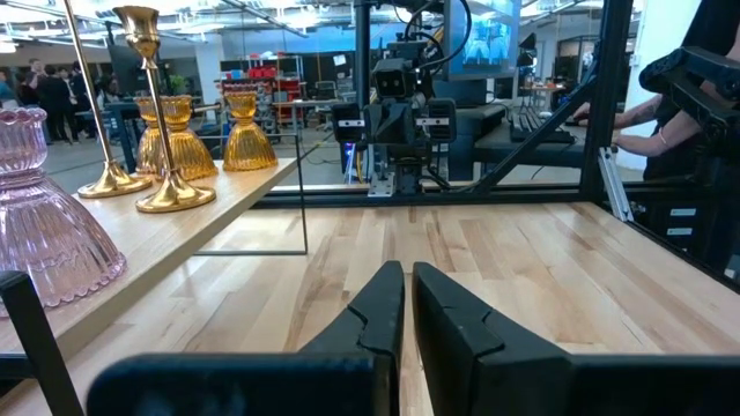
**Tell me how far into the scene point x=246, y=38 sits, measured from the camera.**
315.4 cm

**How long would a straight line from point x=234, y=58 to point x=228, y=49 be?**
8.5 cm

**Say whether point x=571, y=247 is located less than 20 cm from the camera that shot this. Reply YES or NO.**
NO

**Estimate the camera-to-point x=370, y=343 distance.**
6.1 cm

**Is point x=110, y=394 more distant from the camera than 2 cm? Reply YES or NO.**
YES

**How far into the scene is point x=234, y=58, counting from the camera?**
316.8 cm

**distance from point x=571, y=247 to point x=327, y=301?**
34.7 cm

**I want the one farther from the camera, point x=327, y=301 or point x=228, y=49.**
Point x=228, y=49

